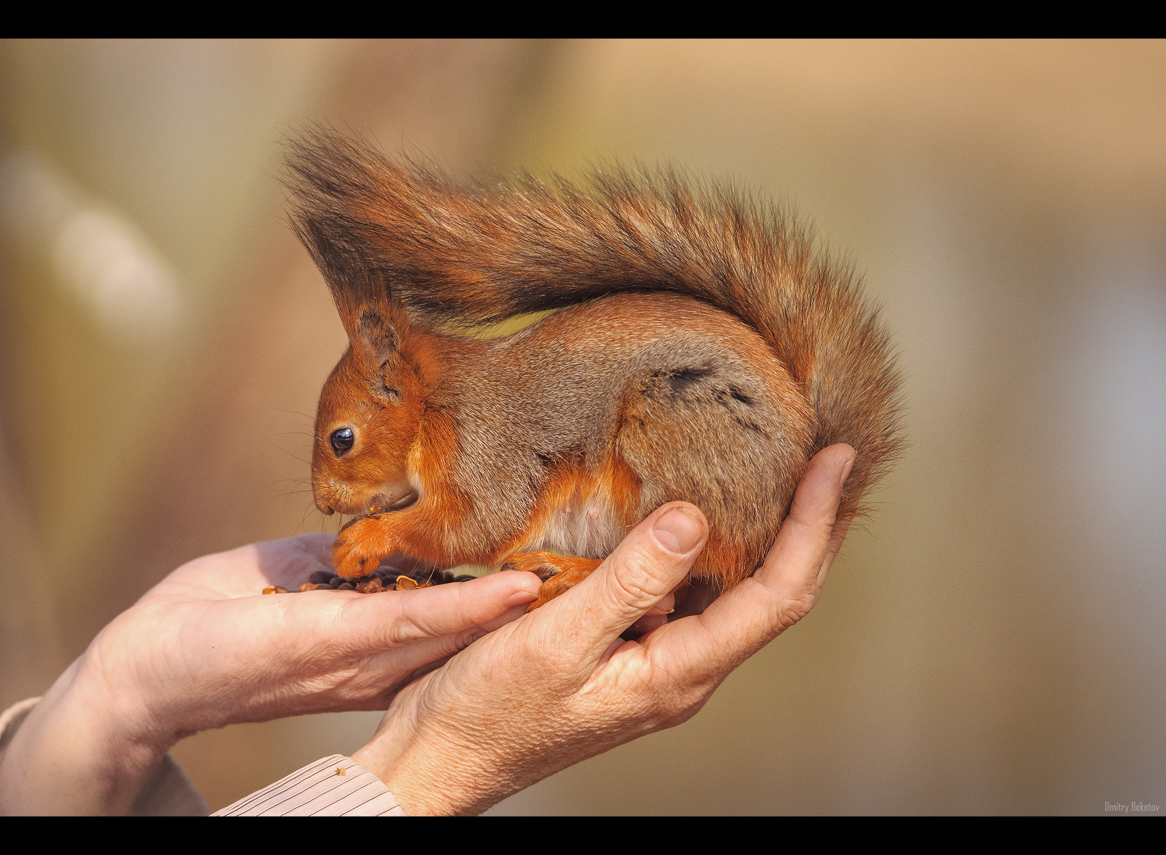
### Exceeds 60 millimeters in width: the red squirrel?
Yes

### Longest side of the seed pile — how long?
65 millimeters

